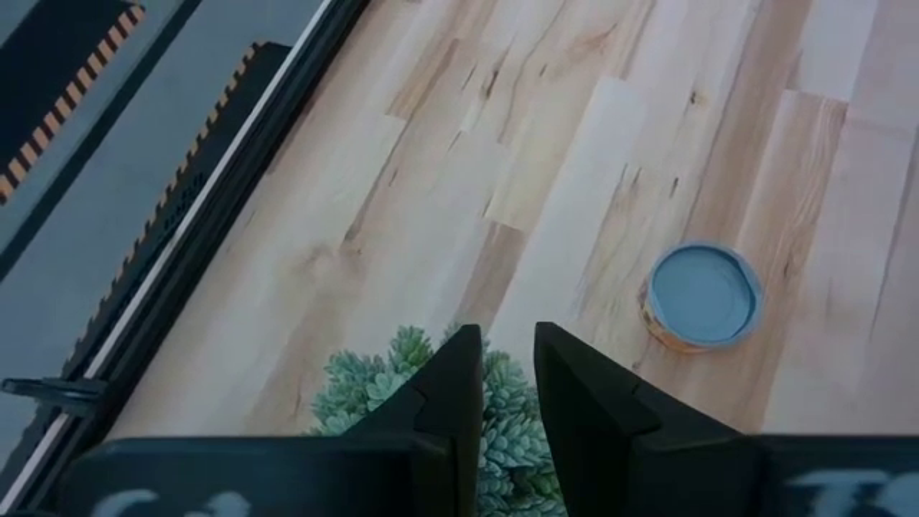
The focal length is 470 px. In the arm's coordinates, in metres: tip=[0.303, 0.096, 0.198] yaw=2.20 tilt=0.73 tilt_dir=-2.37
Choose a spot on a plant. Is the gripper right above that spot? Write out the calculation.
Plant: pixel (519, 481)
Going straight down, the gripper lands at: (517, 390)
Error right in the picture ≈ -0.001 m
Error up in the picture ≈ -0.037 m
Picture right, in the arm's axes = (cos(yaw), sin(yaw)) = (cos(2.20), sin(2.20)) = (-0.589, 0.808)
Picture up, in the arm's axes = (-sin(yaw), cos(yaw)) = (-0.808, -0.589)
Move = error right · picture right + error up · picture up = -0.001 · (-0.589, 0.808) + (-0.037) · (-0.808, -0.589) = (0.030, 0.021) m
Target = tip + move = (0.303, 0.096) + (0.030, 0.021) = (0.333, 0.117) m
Distance to move = √(0.030² + 0.021²) = 0.037 m
Lined up (within 0.02 m)? 0.037 ≥ 0.02, so no
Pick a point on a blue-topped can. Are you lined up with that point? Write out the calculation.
Blue-topped can: pixel (700, 296)
Going straight down, the gripper lands at: (517, 390)
Error right in the picture ≈ 0.113 m
Error up in the picture ≈ 0.063 m
Picture right, in the arm's axes = (cos(yaw), sin(yaw)) = (cos(2.20), sin(2.20)) = (-0.589, 0.808)
Picture up, in the arm's axes = (-sin(yaw), cos(yaw)) = (-0.808, -0.589)
Move = error right · picture right + error up · picture up = 0.113 · (-0.589, 0.808) + 0.063 · (-0.808, -0.589) = (-0.117, 0.054) m
Target = tip + move = (0.303, 0.096) + (-0.117, 0.054) = (0.186, 0.150) m
Distance to move = √((-0.117)² + 0.054²) = 0.129 m
Lined up (within 0.02 m)? 0.129 ≥ 0.02, so no
